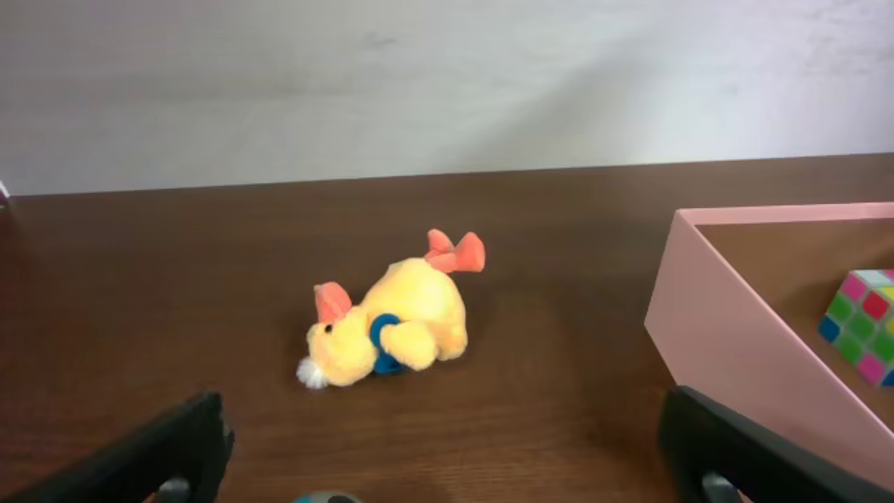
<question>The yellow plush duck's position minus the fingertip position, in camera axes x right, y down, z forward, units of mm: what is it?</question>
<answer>(-42, 21, 201)</answer>
